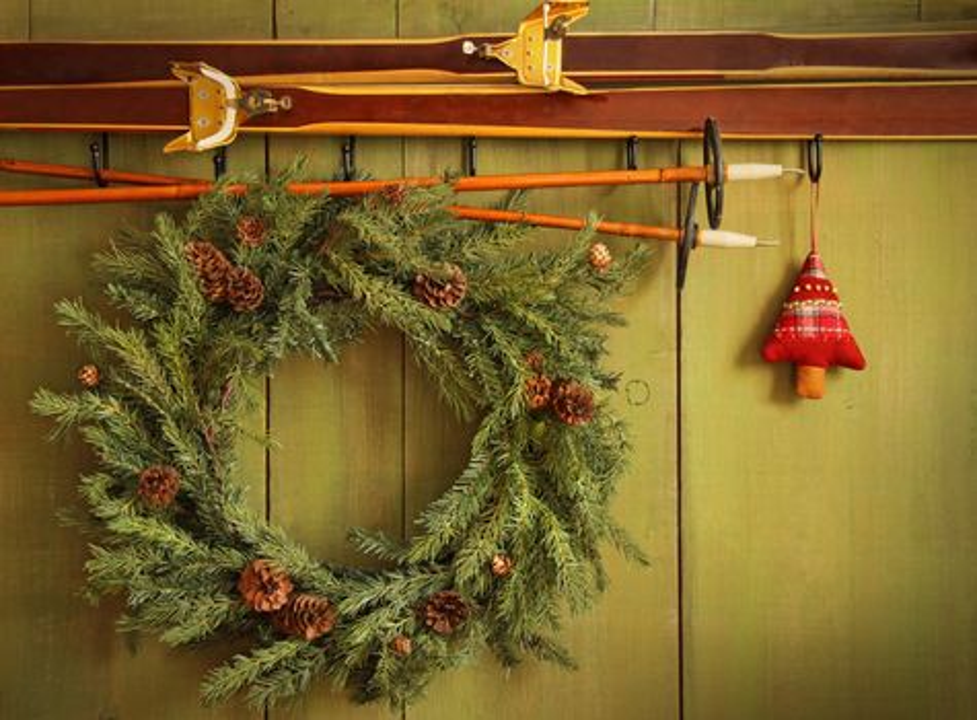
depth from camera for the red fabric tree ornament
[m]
1.64 m
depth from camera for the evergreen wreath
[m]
1.61 m
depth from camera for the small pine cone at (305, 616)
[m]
1.55 m
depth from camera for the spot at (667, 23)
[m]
1.71 m
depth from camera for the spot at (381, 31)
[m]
1.72 m
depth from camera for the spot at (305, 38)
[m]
1.72 m
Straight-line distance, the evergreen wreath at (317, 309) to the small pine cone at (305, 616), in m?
0.34 m
